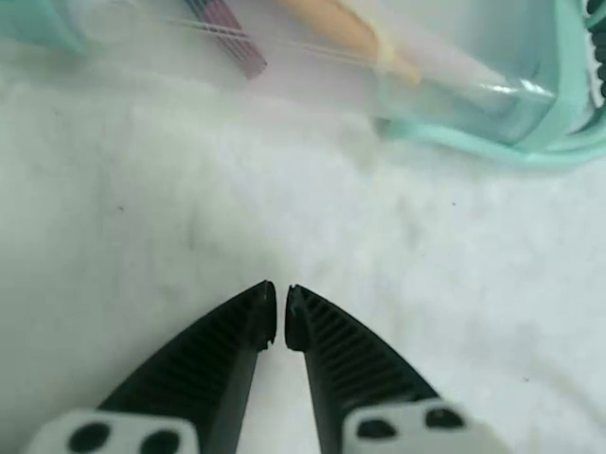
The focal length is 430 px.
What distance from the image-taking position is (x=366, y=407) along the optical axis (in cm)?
8.3

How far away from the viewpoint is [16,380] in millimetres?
149

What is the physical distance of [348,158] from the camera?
176 millimetres

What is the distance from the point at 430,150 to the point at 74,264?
0.481 feet

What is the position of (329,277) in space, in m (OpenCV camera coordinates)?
(0.007, 0.020, 0.171)

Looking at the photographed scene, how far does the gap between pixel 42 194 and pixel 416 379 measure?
0.14 meters

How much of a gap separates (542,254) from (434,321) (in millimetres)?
57

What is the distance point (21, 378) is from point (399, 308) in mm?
141

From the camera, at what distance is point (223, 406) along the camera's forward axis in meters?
0.09

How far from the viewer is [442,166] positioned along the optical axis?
18.2cm

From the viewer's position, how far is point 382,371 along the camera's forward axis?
96 mm

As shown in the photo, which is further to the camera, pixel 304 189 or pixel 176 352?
pixel 304 189

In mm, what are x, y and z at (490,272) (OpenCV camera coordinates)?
(77, 20, 184)

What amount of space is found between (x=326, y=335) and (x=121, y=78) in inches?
4.95

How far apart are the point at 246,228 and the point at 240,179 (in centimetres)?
2.0

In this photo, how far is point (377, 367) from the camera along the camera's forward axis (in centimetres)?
9.7

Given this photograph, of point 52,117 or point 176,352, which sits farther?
point 52,117

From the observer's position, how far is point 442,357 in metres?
0.18

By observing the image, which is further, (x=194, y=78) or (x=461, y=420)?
(x=194, y=78)

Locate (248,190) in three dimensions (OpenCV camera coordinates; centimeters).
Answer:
(-2.5, -1.4, 16.8)

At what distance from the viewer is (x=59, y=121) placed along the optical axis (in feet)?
0.52
